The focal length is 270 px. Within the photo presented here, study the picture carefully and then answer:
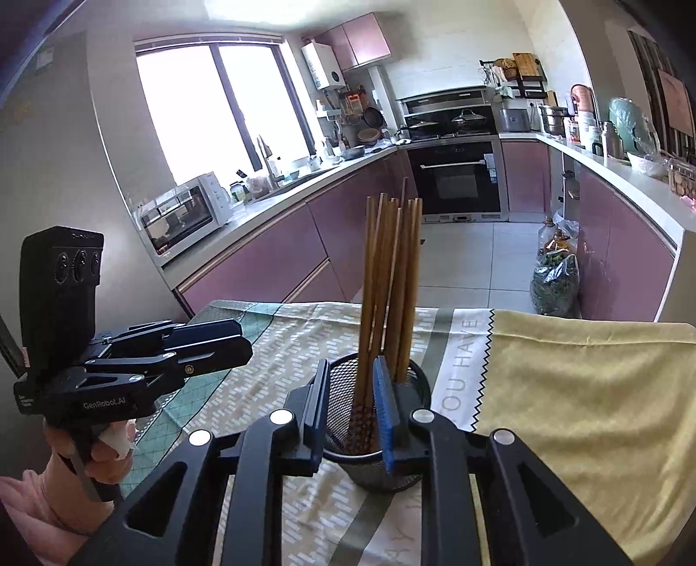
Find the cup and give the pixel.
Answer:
(379, 470)

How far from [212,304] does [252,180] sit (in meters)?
1.182

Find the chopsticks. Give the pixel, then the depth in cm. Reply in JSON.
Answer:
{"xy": [392, 283], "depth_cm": 17.2}

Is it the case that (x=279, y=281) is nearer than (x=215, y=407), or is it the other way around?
(x=215, y=407)

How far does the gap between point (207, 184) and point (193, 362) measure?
3.409 feet

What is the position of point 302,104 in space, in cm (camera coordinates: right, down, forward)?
(-42.8, -179.6, 193.2)

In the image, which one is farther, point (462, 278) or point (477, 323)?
point (462, 278)

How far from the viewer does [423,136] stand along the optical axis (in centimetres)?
199.1

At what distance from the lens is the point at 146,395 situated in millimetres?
91

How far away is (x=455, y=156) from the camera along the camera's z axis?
1.868 metres

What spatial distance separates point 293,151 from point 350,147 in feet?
1.975

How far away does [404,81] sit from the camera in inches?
78.37

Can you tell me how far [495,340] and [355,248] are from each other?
1.382 meters

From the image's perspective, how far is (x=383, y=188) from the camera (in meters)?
1.947

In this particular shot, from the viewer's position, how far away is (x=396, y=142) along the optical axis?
207.5 cm

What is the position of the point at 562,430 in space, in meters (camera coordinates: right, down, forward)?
(0.191, 0.115, 0.161)

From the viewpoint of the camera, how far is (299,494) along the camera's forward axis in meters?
0.201

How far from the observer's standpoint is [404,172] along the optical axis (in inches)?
85.38

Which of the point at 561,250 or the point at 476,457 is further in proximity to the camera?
the point at 561,250
